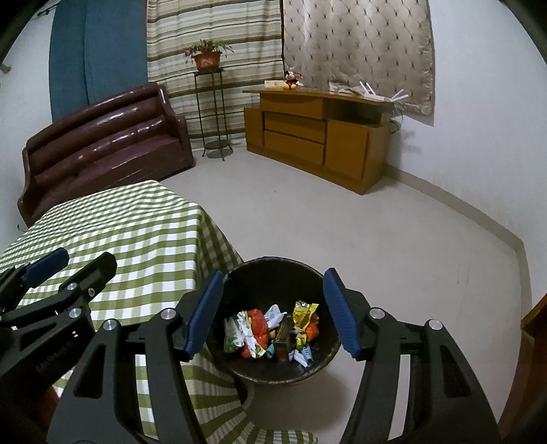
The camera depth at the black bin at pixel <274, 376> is 21.2cm.
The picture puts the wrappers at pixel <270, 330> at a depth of 31.7cm.
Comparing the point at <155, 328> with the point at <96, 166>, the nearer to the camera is the point at <155, 328>.
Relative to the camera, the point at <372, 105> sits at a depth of 120.4cm.
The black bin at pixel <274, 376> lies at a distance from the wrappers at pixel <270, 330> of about 10.6cm.
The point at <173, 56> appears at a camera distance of 142.0cm.
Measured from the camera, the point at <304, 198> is 125.1cm away.
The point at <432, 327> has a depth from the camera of 5.8cm.
